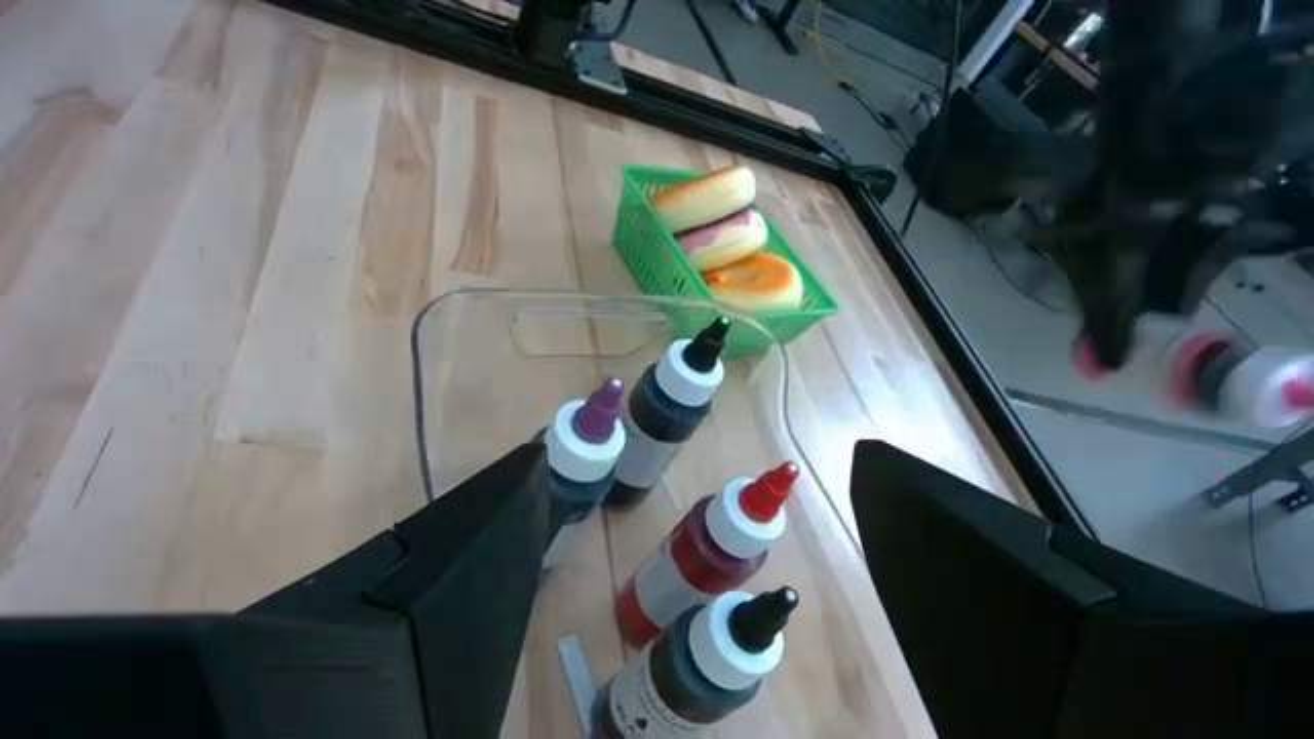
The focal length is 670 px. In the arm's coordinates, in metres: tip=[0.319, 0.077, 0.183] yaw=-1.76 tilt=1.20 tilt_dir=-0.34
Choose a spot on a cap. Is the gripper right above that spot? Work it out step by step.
Cap: at (764, 495)
Where the gripper would land: below the picture
Gap right in the picture ≈ 0.066 m
Gap up in the picture ≈ 0.076 m
Picture right, in the arm's axes = (cos(yaw), sin(yaw)) = (cos(-1.76), sin(-1.76)) = (-0.188, -0.982)
Picture up, in the arm's axes = (-sin(yaw), cos(yaw)) = (0.982, -0.188)
Move = gap right × picture right + gap up × picture up = 0.066 × (-0.188, -0.982) + 0.076 × (0.982, -0.188) = (0.062, -0.079) m
New position = tip + move = (0.319, 0.077) + (0.062, -0.079) = (0.381, -0.002) m
Distance to move = √(0.062² + (-0.079)²) = 0.100 m
Lined up (within 0.02 m)? 0.100 ≥ 0.02, so no
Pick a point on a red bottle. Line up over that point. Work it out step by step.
Red bottle: at (709, 555)
Where the gripper would land: below the picture
Gap right in the picture ≈ 0.057 m
Gap up in the picture ≈ 0.066 m
Picture right, in the arm's axes = (cos(yaw), sin(yaw)) = (cos(-1.76), sin(-1.76)) = (-0.188, -0.982)
Picture up, in the arm's axes = (-sin(yaw), cos(yaw)) = (0.982, -0.188)
Move = gap right × picture right + gap up × picture up = 0.057 × (-0.188, -0.982) + 0.066 × (0.982, -0.188) = (0.054, -0.068) m
New position = tip + move = (0.319, 0.077) + (0.054, -0.068) = (0.373, 0.009) m
Distance to move = √(0.054² + (-0.068)²) = 0.087 m
Already lined up (within 0.02 m)? 0.087 ≥ 0.02, so no
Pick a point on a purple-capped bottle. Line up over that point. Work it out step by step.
Purple-capped bottle: at (586, 432)
Where the gripper would land: below the picture
Gap right in the picture ≈ 0.000 m
Gap up in the picture ≈ 0.087 m
Picture right, in the arm's axes = (cos(yaw), sin(yaw)) = (cos(-1.76), sin(-1.76)) = (-0.188, -0.982)
Picture up, in the arm's axes = (-sin(yaw), cos(yaw)) = (0.982, -0.188)
Move = gap right × picture right + gap up × picture up = 0.000 × (-0.188, -0.982) + 0.087 × (0.982, -0.188) = (0.085, -0.016) m
New position = tip + move = (0.319, 0.077) + (0.085, -0.016) = (0.404, 0.061) m
Distance to move = √(0.085² + (-0.016)²) = 0.086 m
Already lined up (within 0.02 m)? 0.086 ≥ 0.02, so no
